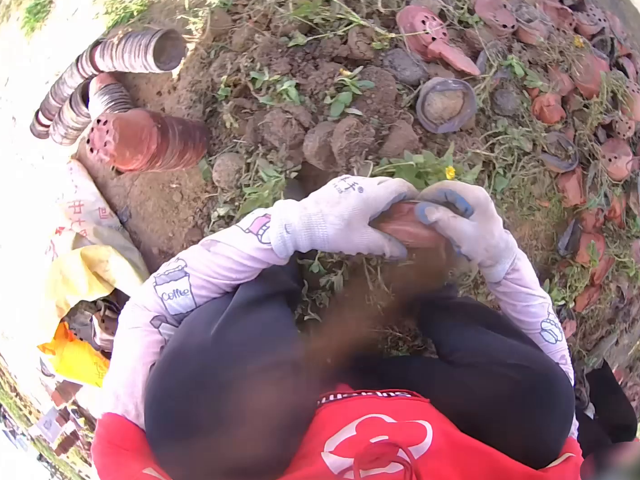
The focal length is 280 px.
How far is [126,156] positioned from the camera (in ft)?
0.974

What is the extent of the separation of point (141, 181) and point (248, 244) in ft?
1.557

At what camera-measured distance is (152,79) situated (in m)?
0.482

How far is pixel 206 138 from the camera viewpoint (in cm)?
48.9

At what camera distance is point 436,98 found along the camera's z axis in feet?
1.242

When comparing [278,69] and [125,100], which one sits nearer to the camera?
[278,69]

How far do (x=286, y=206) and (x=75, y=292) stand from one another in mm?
497

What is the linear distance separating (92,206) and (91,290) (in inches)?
9.52

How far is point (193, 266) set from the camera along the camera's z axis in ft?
0.835

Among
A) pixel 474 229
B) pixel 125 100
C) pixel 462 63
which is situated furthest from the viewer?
pixel 125 100

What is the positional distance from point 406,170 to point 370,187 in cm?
10.7

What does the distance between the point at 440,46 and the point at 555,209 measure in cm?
46.2

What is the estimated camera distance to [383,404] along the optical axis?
201 mm

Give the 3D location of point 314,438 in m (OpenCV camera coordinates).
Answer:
(-0.003, 0.151, 0.171)

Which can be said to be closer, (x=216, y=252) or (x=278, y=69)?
(x=216, y=252)

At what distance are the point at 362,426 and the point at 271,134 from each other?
38.8 cm

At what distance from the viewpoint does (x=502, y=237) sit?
9.82 inches

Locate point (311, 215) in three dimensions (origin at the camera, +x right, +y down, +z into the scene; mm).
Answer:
(-8, -23, 259)

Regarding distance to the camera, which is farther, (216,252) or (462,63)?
(462,63)

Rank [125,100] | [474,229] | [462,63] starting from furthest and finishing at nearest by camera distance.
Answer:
[125,100], [462,63], [474,229]

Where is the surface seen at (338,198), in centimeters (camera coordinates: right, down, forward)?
(1.8, -3.9, 26.3)

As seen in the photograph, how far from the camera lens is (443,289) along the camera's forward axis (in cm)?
45.8

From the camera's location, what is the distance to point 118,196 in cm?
55.4
